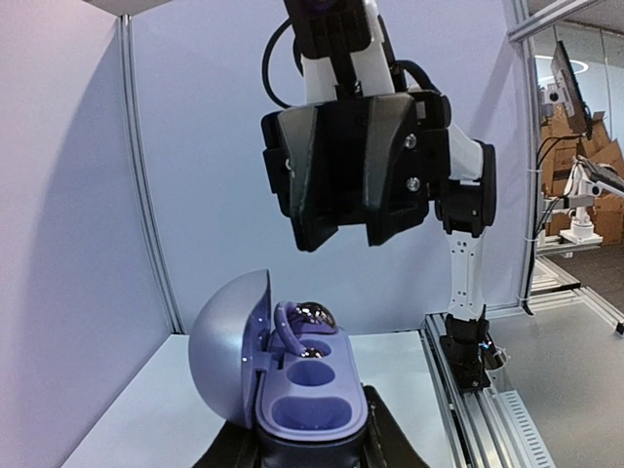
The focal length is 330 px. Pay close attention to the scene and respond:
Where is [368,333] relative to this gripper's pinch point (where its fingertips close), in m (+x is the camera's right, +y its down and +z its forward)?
(0.163, 0.237, 0.783)

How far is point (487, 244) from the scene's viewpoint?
771 mm

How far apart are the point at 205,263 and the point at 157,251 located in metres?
0.151

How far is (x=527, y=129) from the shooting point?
0.675 meters

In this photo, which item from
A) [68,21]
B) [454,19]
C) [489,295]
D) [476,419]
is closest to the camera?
[476,419]

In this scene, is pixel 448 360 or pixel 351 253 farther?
pixel 351 253

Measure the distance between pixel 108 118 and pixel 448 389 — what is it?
99.3cm

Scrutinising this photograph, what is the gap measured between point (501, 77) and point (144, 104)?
0.920 metres

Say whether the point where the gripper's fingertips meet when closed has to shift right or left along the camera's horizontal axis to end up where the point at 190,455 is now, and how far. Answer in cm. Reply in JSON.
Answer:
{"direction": "left", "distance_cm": 21.1}

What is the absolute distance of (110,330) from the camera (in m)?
0.658

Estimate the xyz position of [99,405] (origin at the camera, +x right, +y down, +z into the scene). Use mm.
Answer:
(-467, 393, 566)

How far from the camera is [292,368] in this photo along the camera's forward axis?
8.7 centimetres

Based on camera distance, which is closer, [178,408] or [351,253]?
[178,408]

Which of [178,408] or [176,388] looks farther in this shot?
[176,388]

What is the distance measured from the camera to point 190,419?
561 mm

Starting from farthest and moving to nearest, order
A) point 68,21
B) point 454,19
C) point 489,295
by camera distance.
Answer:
point 489,295, point 454,19, point 68,21

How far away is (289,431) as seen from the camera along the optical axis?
63mm

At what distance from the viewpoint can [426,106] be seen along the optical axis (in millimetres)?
162

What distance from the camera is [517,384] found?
0.527m

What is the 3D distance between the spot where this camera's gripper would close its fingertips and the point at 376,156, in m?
0.086

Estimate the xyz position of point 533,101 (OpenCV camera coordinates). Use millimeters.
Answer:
(551, -311, 641)

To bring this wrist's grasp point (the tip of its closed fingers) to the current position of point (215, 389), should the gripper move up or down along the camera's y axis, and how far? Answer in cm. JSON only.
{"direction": "up", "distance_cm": 1.7}

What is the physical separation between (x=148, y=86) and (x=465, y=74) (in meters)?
0.807

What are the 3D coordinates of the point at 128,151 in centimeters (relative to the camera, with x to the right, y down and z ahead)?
(-48.6, -20.8, 78.5)

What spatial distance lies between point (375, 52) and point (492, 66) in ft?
2.333

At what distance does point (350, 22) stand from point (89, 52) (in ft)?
2.603

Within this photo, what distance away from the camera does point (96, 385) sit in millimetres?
570
